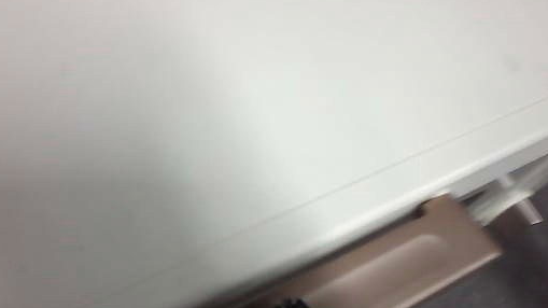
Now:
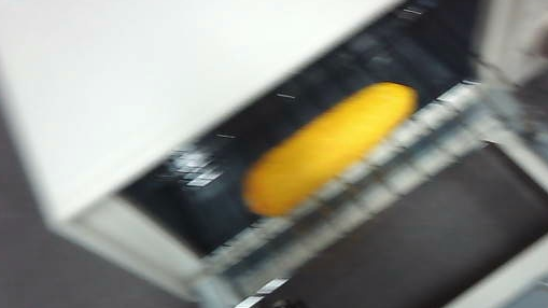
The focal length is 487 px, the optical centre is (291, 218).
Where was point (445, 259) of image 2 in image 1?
out of view
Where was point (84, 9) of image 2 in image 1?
out of view
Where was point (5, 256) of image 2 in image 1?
out of view
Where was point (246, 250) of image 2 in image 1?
out of view
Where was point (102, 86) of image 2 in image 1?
out of view
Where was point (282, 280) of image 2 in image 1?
out of view
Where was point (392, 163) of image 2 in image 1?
out of view
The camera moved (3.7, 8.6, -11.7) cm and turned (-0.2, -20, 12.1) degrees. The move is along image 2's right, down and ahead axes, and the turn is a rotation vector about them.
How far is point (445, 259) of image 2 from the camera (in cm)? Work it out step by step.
Same point in image 1: out of view, so can't triangulate
Depth: about 39.1 cm
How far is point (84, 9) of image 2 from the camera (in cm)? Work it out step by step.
Same point in image 1: out of view, so can't triangulate
Depth: about 30.6 cm
